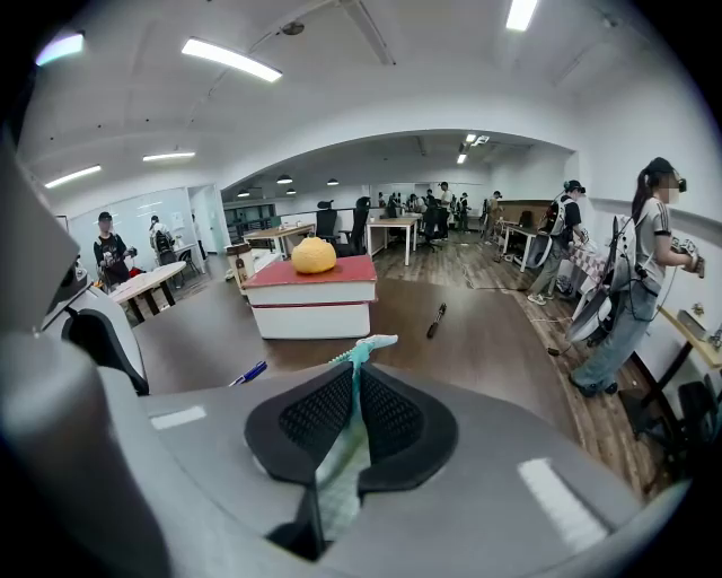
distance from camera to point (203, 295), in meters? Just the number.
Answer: 0.60
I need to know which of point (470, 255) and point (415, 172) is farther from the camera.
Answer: point (415, 172)
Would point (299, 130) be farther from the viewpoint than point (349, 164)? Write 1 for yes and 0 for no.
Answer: 0
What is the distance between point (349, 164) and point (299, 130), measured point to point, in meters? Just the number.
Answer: 2.57
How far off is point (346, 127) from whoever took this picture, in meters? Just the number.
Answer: 2.23
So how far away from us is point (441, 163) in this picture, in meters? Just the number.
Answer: 4.68
